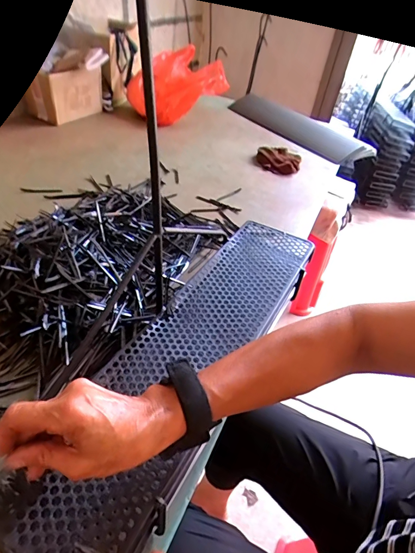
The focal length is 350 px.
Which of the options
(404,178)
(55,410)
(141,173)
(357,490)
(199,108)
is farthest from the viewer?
(404,178)

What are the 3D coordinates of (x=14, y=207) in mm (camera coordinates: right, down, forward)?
(-422, -151, 771)

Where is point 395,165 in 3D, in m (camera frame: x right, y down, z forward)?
(0.969, -0.573, 1.820)

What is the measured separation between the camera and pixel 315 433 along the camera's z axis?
519 millimetres

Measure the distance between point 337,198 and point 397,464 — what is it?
867 mm

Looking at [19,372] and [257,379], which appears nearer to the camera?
[257,379]

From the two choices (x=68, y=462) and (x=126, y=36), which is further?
(x=126, y=36)

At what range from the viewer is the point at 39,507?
12.60 inches

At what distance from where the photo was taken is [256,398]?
321 millimetres

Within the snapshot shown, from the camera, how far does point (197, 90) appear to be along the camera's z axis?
1098mm

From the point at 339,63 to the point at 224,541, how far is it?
5.111ft

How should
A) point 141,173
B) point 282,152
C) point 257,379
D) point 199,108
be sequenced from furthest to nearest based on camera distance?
point 199,108, point 282,152, point 141,173, point 257,379

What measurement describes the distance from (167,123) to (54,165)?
0.417m

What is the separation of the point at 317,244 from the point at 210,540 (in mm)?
956

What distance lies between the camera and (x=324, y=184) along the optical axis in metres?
1.087

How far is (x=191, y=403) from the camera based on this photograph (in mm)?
295

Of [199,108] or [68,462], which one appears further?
[199,108]

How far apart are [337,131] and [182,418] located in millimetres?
1225

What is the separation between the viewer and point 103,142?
3.454 ft

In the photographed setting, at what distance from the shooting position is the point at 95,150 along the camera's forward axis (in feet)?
3.338

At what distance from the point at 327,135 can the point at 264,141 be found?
27.2 cm

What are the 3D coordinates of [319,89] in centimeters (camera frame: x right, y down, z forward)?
(48.2, -80.2, 151.0)

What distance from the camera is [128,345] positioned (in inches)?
22.19
